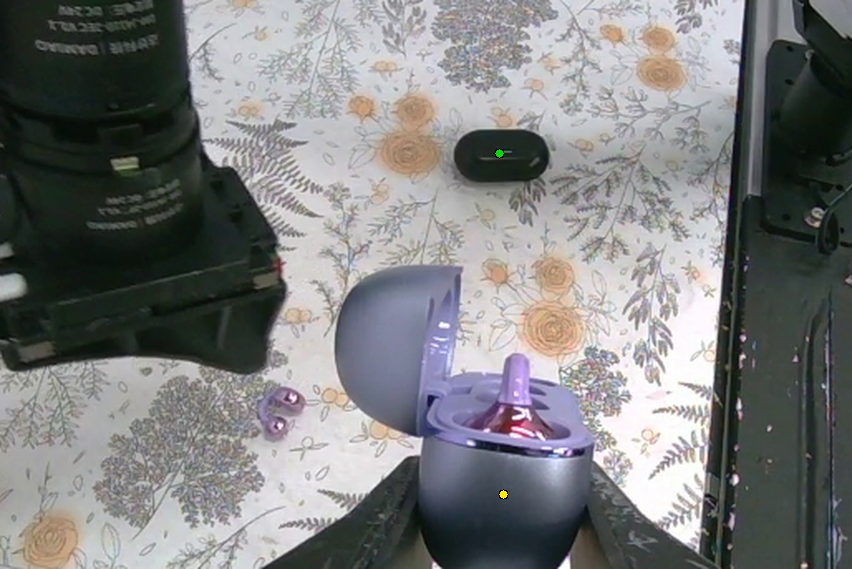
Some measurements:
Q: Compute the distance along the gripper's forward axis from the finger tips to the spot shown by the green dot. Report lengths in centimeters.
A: 35.7 cm
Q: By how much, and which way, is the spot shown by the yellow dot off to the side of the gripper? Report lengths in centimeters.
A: right: 0.1 cm
